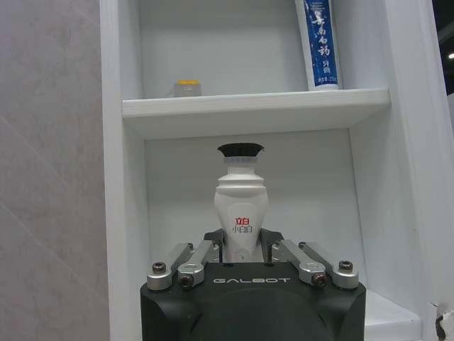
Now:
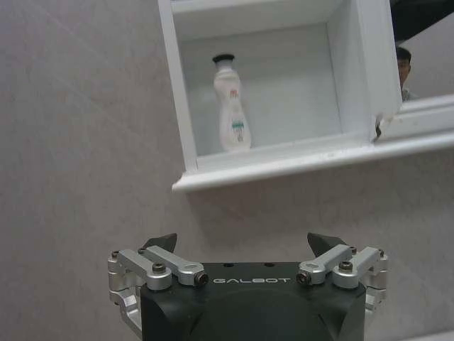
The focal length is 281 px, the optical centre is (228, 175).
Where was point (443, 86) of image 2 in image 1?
out of view
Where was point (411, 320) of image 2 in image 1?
out of view
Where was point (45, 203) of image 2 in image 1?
out of view
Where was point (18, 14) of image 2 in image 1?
out of view
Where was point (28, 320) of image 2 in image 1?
out of view
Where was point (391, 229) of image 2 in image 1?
out of view
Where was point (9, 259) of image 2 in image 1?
out of view
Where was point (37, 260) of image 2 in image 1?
out of view
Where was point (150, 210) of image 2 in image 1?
out of view
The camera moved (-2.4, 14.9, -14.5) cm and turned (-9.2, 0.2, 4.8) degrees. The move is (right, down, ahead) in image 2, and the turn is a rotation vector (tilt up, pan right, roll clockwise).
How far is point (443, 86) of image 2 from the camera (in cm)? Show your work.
In image 1: out of view, so can't triangulate
Estimated depth ≈ 36.5 cm
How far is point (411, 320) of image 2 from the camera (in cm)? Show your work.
In image 1: out of view, so can't triangulate
Estimated depth ≈ 41.6 cm
